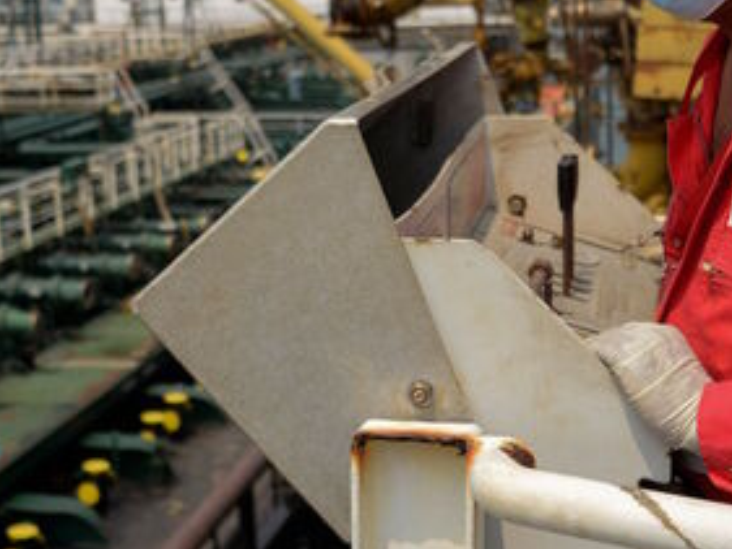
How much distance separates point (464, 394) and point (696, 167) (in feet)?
2.21

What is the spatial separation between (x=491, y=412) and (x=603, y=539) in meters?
0.42

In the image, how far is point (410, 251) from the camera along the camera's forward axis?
1972 mm

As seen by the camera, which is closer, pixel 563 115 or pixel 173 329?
pixel 173 329

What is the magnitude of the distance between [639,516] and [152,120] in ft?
76.5

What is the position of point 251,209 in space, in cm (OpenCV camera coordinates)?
(-16, -9, 196)

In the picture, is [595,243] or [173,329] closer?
[173,329]

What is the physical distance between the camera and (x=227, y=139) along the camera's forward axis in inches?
975

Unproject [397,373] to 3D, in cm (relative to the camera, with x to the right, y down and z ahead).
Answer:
(5, 14, 199)

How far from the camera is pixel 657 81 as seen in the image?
27.5 ft

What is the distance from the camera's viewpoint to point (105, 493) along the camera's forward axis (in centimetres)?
1372

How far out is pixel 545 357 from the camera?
195cm

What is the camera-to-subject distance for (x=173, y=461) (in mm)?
14670

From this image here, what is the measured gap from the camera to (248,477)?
12.0 m

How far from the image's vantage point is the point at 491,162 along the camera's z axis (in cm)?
349

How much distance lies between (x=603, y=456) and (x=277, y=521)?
37.7ft

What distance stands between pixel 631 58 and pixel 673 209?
22.5 feet

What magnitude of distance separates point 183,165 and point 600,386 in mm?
21428

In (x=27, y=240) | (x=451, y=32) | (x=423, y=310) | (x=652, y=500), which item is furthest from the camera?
(x=451, y=32)

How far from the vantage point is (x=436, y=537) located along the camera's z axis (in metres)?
1.84

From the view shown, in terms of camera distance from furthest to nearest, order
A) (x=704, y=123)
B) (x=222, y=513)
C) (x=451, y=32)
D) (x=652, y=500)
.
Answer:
(x=451, y=32) > (x=222, y=513) > (x=704, y=123) > (x=652, y=500)

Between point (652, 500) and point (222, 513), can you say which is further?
point (222, 513)

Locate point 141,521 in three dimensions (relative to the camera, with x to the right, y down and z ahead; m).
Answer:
(-2.04, 2.27, 13.22)
